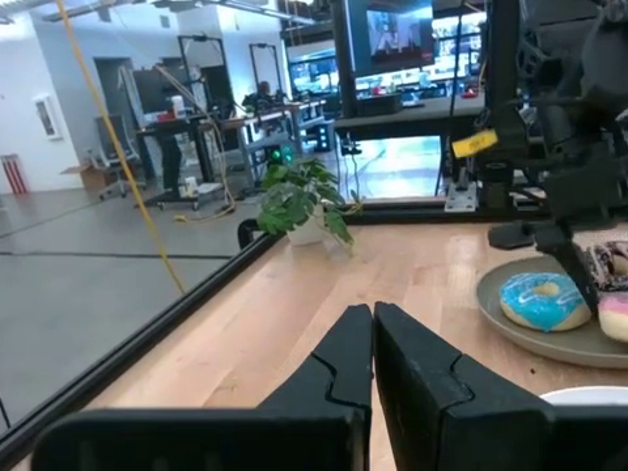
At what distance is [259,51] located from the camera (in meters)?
4.396

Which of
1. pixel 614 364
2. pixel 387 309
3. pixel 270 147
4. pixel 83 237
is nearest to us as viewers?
pixel 387 309

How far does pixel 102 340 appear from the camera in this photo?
1969 mm

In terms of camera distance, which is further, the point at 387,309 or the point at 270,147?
the point at 270,147

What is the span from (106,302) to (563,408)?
2600 mm

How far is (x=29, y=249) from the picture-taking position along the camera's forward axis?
11.470ft

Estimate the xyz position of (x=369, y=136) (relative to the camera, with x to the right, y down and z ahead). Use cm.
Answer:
(16.2, -28.6, 122.6)

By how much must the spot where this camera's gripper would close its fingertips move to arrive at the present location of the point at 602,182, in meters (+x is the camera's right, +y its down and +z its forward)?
(0.214, -0.062, 0.216)

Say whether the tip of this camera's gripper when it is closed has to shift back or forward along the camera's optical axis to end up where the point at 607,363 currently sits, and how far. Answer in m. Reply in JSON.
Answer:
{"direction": "forward", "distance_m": 0.214}

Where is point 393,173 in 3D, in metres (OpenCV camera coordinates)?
(0.588, -0.460, 3.132)

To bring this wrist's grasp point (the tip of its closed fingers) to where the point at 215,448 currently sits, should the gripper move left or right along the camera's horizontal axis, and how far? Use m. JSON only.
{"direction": "left", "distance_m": 0.022}

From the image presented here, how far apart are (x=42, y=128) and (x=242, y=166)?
2502 millimetres

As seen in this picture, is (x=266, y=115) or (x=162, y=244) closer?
(x=162, y=244)

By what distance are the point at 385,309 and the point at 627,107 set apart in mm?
310

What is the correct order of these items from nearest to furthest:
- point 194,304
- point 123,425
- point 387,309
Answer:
point 123,425
point 387,309
point 194,304

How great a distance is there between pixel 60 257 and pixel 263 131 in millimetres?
2120

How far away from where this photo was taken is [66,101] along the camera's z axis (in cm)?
478.0

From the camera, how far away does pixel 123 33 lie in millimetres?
4403

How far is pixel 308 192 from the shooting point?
671 mm

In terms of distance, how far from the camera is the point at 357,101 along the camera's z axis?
122.3 centimetres

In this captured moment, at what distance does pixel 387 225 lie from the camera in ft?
2.447

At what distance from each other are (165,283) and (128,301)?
0.766 ft

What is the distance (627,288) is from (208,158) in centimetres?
391.6

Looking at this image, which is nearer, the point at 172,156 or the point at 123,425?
the point at 123,425

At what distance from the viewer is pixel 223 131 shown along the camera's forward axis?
4059 millimetres

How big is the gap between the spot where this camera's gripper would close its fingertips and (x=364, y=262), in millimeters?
506

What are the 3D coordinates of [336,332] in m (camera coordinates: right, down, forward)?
(0.005, 0.020, 0.086)
